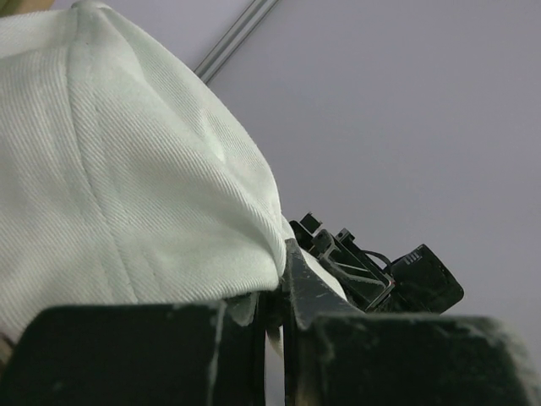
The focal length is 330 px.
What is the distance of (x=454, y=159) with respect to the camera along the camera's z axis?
2.108 feet

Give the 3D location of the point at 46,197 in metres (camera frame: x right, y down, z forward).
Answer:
(-0.070, -0.002, 0.100)

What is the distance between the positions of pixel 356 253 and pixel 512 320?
0.533 meters

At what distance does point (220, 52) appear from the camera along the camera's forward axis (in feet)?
2.313

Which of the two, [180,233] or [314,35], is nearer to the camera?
[180,233]

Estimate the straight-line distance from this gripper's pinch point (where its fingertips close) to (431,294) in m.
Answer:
0.284

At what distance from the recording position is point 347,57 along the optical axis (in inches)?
25.97

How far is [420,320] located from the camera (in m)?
0.033

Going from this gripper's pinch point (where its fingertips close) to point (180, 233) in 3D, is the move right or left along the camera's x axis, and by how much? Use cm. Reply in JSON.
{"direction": "left", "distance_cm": 3.2}

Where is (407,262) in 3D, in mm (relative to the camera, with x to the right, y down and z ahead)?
(149, 67, 371)

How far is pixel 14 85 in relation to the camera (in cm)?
10.1

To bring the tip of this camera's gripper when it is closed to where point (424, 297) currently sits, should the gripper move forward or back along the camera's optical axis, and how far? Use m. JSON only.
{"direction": "forward", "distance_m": 0.212}

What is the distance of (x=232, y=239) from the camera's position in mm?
110

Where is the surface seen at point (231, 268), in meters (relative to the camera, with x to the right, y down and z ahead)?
(-0.013, 0.019, 0.098)

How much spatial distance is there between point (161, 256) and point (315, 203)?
614 millimetres

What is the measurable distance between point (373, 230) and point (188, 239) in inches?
24.57

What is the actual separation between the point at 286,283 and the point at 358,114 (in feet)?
2.068

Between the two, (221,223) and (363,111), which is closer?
(221,223)

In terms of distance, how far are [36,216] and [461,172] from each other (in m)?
0.702

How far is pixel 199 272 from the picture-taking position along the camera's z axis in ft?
0.317

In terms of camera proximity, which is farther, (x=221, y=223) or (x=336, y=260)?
(x=336, y=260)

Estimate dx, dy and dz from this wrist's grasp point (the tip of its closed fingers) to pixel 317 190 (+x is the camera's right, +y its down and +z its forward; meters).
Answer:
(0.089, -0.046, 0.552)

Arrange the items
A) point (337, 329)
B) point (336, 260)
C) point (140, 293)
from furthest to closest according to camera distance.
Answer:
1. point (336, 260)
2. point (140, 293)
3. point (337, 329)

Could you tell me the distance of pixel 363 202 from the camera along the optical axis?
2.244ft

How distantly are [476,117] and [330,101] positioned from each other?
280 millimetres

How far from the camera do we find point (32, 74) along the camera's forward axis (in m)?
0.103

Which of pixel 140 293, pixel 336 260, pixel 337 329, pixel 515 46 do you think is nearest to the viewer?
pixel 337 329
